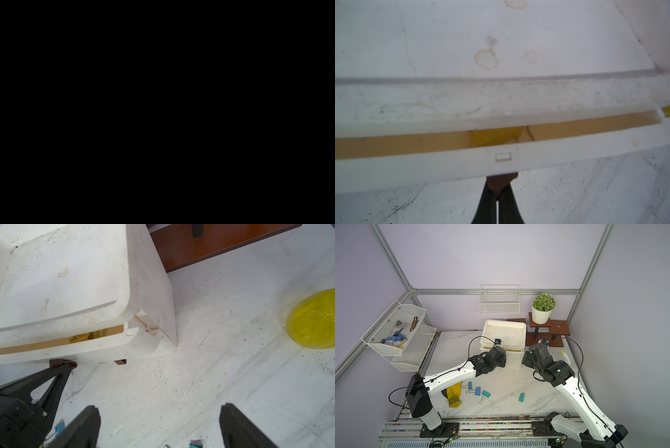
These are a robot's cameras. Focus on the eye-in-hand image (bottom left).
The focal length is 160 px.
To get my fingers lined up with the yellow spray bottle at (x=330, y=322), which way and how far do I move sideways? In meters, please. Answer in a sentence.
The lateral move that lines the hand up with the yellow spray bottle at (x=330, y=322) is 0.261 meters to the right.
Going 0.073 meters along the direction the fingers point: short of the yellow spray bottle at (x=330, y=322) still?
Yes.
